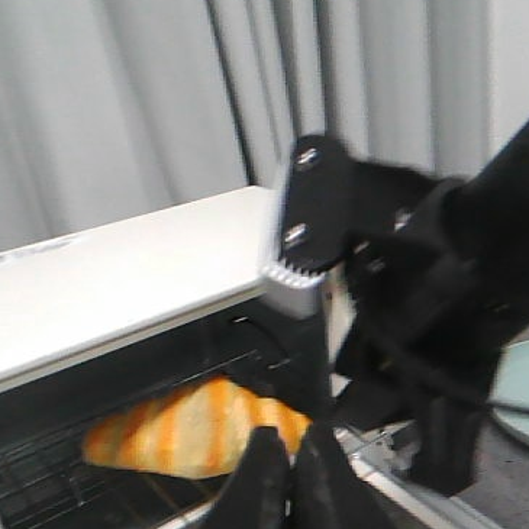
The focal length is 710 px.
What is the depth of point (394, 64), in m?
0.892
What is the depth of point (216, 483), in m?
0.503
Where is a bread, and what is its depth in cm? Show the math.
Location: (192, 432)
Edge pixels: (93, 464), (284, 405)
Apparent size = sqrt((284 - 93)**2 + (464 - 405)**2) = 200 px
Physical size ~ 13.4 cm
Depth = focal length * physical size / apparent size = 710 * 13.4 / 200 = 47.6 cm
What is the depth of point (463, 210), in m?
0.272
